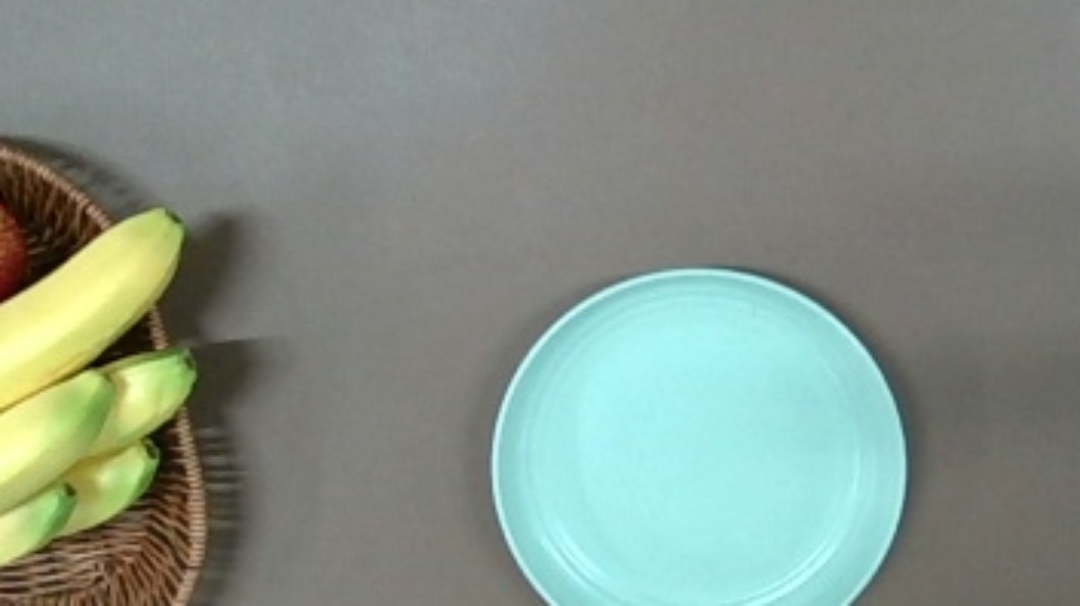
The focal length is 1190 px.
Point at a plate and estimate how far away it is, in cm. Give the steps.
Pixel: (699, 466)
Opposite edges: (491, 468), (907, 468)
Size in the image = 907 - 491 = 416 px
True size ≈ 20.1 cm
Depth = focal length · true size / size in the image = 1190 · 20.1 / 416 = 57.5 cm
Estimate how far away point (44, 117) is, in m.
0.572
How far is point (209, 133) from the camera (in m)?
0.572
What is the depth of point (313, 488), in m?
0.603
